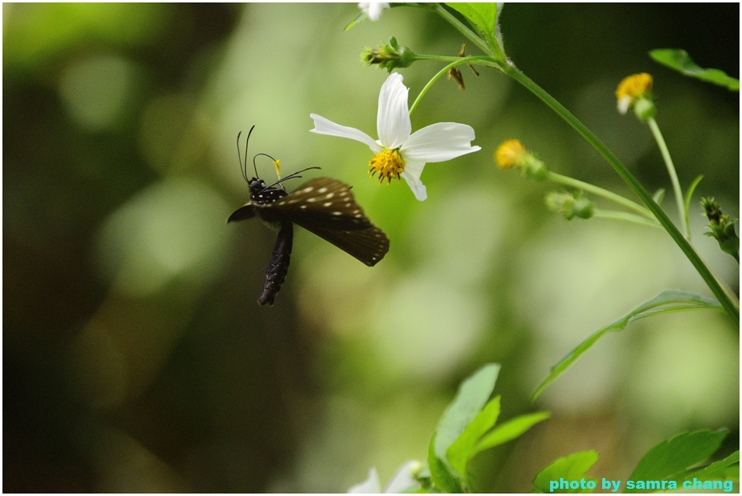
The distance from the camera to the green leaf @ (632, 316) is 15.7 centimeters.
Measured from the camera, the small white flower at top @ (400, 140) is 17.7 centimeters away.
Relative to the camera, the point at (628, 93) sits at a depth of 16.8 centimeters.
The distance between the lens and the point at (415, 155) is 17.9 centimeters.
